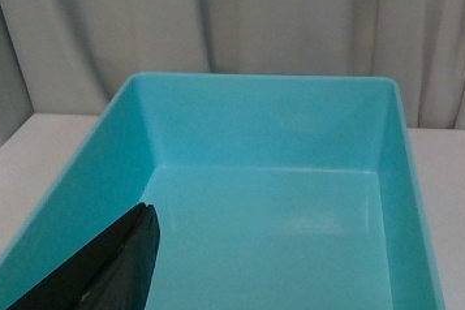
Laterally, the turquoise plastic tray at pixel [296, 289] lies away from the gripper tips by 2.1 cm to the left.
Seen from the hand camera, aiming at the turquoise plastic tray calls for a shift down.
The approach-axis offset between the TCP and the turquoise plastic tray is 18.9 cm.
